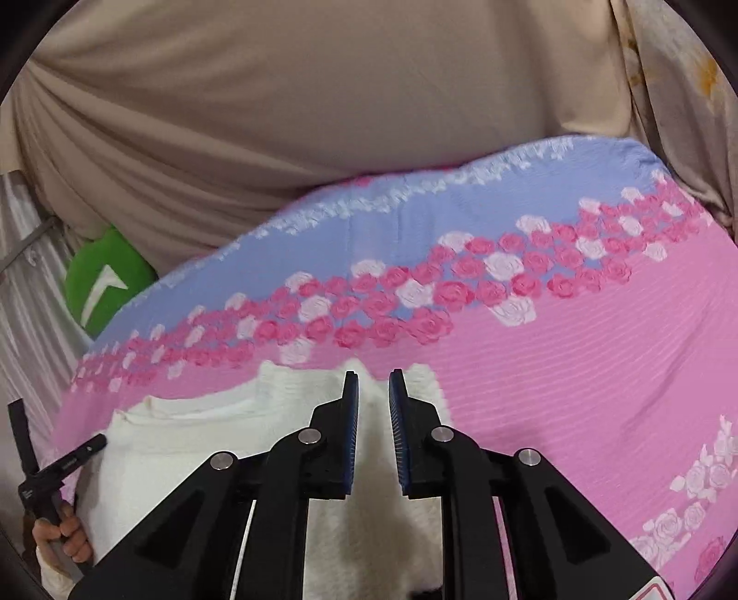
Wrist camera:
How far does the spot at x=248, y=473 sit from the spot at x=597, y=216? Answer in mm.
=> ~384 mm
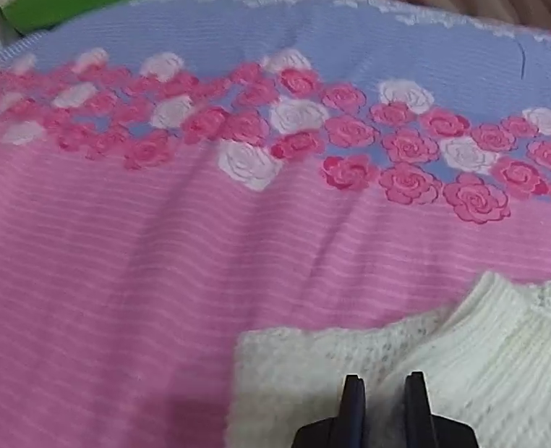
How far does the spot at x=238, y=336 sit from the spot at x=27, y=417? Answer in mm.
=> ~94 mm
